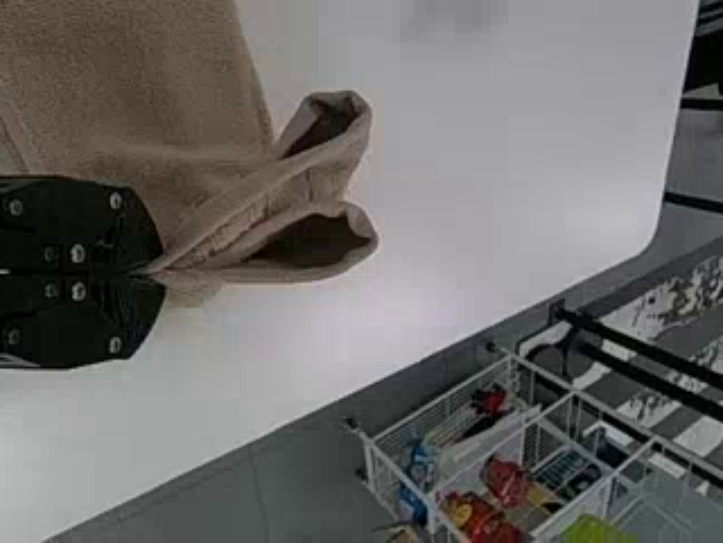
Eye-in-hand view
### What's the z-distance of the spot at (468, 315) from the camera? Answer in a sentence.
The range from the camera to the spot at (468, 315) is 58.1 centimetres.

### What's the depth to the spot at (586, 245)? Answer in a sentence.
The spot at (586, 245) is at a depth of 67.0 centimetres.

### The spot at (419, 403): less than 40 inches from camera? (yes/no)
no

